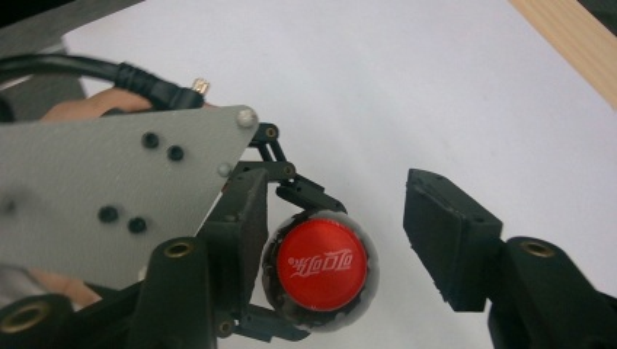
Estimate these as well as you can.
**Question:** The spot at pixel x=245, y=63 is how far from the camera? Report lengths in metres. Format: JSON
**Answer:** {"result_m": 0.361}

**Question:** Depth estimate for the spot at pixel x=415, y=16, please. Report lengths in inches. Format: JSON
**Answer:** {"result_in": 14.8}

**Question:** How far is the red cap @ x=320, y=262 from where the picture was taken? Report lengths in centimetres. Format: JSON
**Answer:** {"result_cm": 9.3}

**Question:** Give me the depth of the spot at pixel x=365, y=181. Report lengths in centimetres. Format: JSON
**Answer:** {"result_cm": 31.9}

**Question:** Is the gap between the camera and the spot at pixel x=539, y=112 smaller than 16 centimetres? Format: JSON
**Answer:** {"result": false}

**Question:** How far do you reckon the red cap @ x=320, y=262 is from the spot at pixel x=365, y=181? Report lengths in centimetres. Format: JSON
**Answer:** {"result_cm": 23.4}

